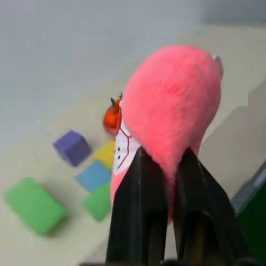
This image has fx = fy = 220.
**Tell me how far it is between point column 138, row 109 and the toy at pixel column 173, row 110. I need it in mm. Tell me briefly.**
About 13 millimetres, straight-line.

**Find the depth of the toy at pixel column 173, row 110. I need it in mm. Tell me briefly.**
69 millimetres.

**How much farther into the scene does point column 80, row 170 lie than point column 181, row 137 (mm)? Answer in a sentence.**
Point column 80, row 170 sits 341 millimetres further back.

